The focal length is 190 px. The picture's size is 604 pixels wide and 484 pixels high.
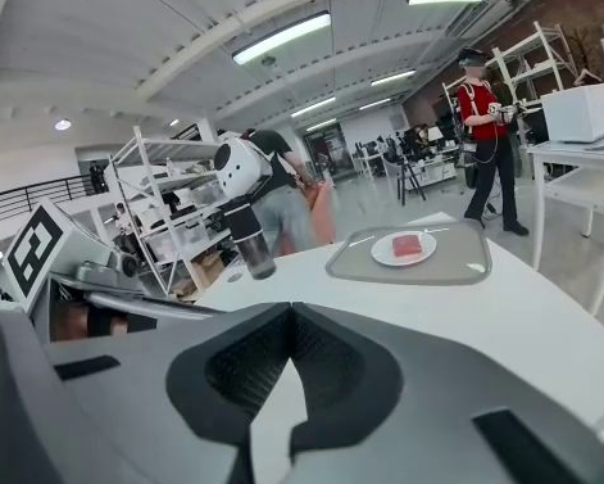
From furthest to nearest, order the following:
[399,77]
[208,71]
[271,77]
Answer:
[399,77] > [271,77] > [208,71]

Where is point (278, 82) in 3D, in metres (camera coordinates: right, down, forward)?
(-0.424, -2.983, 2.895)

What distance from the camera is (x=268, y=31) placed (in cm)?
152.3

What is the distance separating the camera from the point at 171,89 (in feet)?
6.423

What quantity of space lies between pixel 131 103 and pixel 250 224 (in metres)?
2.816

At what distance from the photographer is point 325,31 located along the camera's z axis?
1801 millimetres

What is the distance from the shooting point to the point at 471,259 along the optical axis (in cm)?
31.2

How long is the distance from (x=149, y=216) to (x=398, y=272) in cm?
228.3

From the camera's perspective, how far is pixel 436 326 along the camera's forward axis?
0.819 ft

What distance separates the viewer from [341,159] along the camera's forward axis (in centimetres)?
489.7

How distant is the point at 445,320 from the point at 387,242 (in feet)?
0.912

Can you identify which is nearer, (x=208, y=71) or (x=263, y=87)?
(x=208, y=71)

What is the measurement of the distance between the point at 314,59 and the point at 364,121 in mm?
2486

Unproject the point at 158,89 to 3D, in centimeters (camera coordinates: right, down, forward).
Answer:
(-181.1, -182.5, 158.7)

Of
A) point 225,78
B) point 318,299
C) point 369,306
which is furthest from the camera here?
point 225,78

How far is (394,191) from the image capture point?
3.516 meters

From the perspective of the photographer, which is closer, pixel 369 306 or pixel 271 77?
pixel 369 306

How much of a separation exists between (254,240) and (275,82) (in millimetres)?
3825

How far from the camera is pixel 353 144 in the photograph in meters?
4.842

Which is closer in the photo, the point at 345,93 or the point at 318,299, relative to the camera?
the point at 318,299

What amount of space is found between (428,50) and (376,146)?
9.021 feet

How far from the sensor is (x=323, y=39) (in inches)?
78.40

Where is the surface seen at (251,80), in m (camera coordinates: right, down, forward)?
(-0.880, -2.811, 2.618)
